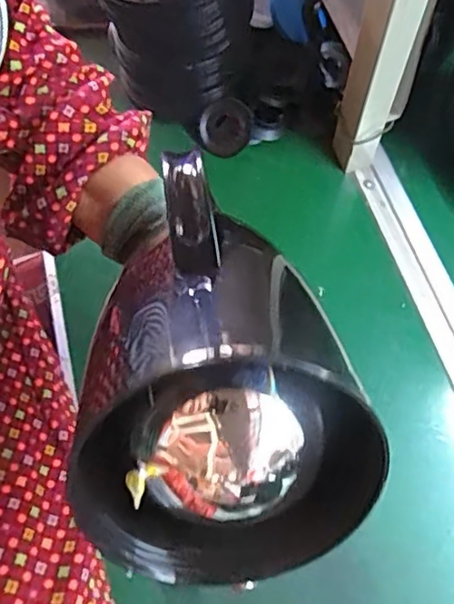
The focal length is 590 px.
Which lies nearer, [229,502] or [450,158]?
[229,502]

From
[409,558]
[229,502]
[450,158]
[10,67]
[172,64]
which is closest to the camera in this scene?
[229,502]

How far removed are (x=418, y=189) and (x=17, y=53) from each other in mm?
446

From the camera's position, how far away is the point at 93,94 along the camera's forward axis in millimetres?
399

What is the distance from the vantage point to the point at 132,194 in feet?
1.305

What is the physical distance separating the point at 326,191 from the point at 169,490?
0.421 meters

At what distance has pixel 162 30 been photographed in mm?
536

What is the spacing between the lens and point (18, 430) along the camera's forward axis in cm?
44.4

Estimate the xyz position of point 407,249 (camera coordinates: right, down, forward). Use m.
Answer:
(0.179, -0.053, 0.588)

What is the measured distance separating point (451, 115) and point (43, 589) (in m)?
0.562

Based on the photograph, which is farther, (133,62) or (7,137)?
(133,62)

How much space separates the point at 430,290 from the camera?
56.9 centimetres

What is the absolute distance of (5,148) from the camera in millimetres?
399

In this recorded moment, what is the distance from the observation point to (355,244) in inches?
23.41

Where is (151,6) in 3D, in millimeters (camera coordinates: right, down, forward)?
(-69, -268, 510)

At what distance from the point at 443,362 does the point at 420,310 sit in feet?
0.167

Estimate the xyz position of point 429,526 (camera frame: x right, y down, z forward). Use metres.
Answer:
(0.162, 0.177, 0.499)

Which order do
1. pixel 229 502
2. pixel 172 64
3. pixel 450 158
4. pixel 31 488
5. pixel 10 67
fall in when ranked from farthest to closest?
pixel 450 158
pixel 172 64
pixel 31 488
pixel 10 67
pixel 229 502

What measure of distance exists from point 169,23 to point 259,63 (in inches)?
6.01

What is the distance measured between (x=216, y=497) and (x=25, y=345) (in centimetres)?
26.4

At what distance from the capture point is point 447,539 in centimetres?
49.6

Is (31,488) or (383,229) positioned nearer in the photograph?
(31,488)

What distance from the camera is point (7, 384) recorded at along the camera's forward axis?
45.9 cm
